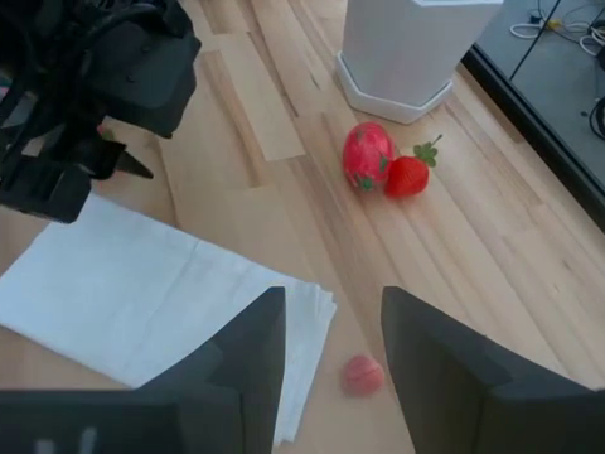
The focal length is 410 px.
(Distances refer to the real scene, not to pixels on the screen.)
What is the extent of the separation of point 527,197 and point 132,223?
1.235 ft

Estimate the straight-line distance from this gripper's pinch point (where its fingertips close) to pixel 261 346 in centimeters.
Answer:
4.2

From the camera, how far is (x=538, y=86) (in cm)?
190.0

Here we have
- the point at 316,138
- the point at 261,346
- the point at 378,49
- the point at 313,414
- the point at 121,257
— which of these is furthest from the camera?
the point at 316,138

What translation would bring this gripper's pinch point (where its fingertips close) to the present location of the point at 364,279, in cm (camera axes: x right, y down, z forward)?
(4.2, 2.4, 23.2)

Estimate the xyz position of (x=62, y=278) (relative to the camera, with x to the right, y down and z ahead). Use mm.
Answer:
(-179, 38, 304)

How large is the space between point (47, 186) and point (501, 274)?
353mm

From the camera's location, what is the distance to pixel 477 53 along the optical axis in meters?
0.51

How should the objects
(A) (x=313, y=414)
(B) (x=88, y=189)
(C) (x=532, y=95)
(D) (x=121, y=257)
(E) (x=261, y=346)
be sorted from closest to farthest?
(E) (x=261, y=346) < (B) (x=88, y=189) < (A) (x=313, y=414) < (D) (x=121, y=257) < (C) (x=532, y=95)

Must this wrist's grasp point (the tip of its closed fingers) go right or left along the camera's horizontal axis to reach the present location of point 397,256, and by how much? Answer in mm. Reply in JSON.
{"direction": "right", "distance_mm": 73}

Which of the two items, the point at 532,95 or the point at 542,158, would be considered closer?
the point at 542,158

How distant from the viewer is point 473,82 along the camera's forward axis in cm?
50.5

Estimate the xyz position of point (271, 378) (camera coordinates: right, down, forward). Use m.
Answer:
(-0.006, 0.030, 0.080)

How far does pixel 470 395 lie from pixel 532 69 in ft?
7.61

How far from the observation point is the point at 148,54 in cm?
22.7

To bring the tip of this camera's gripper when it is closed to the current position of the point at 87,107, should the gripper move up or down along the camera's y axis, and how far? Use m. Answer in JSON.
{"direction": "up", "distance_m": 0.089}

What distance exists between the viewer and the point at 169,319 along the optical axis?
29.7 centimetres

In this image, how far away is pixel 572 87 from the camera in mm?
1924

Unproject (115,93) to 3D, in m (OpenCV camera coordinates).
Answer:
(-0.101, -0.072, 0.220)

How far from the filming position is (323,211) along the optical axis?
373 millimetres

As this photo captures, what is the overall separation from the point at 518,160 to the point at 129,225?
15.62 inches

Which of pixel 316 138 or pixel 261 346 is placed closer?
pixel 261 346

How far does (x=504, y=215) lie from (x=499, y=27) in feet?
7.14

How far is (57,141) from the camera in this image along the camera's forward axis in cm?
25.3

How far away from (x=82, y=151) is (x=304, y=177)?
19.5 cm

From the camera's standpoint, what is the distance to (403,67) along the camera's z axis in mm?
391
